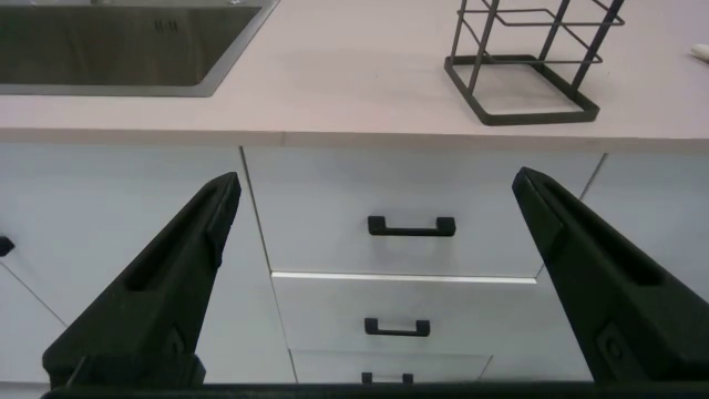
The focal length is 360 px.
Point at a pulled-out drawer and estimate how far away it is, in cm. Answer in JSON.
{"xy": [326, 367], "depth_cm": 69.5}
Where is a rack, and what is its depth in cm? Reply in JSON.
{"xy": [584, 115], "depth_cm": 34.8}
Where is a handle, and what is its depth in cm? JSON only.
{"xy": [444, 231], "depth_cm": 41.6}
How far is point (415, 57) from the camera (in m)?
0.477
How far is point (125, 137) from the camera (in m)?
0.343
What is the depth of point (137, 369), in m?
0.066
